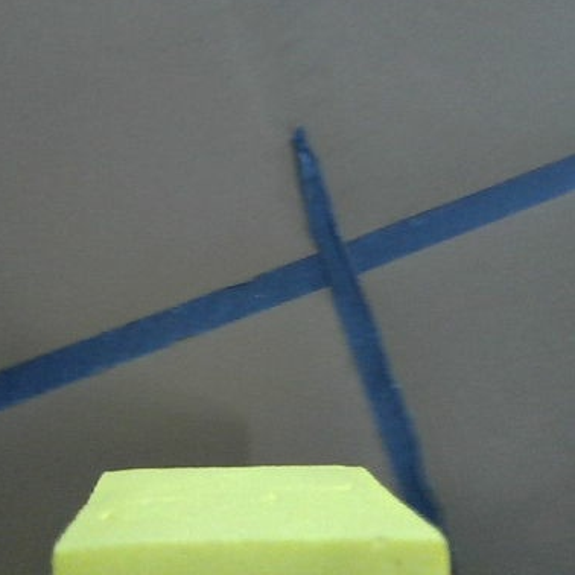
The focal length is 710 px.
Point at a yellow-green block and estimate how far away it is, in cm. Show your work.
Location: (128, 525)
Endpoints: (73, 520), (425, 520)
Apparent size = 425 - 73 = 352 px
Real size ~ 6.4 cm
Depth = focal length * real size / apparent size = 710 * 6.4 / 352 = 12.9 cm
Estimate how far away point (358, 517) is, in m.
0.13
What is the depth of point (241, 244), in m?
0.20
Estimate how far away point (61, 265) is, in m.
0.19
